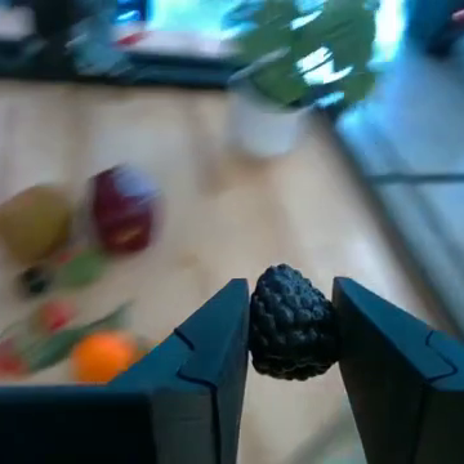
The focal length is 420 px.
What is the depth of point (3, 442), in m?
0.036
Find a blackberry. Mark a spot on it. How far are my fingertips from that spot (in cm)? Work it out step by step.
Where the fingertips would meet: pixel (298, 302), depth ≈ 10.9 cm
Blackberry: pixel (294, 324), depth ≈ 9.6 cm
Forward = object depth - fingertip depth = 9.6 - 10.9 = -1.3 cm
Right of the fingertips ≈ -0.2 cm
Down from the fingertips ≈ 0.3 cm
Distance = sqrt(forward^2 + right^2 + down^2) = sqrt((-1.3)^2 + (-0.2)^2 + 0.3^2) = 1.3 cm
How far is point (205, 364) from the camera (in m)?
0.064
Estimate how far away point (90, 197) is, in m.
0.370
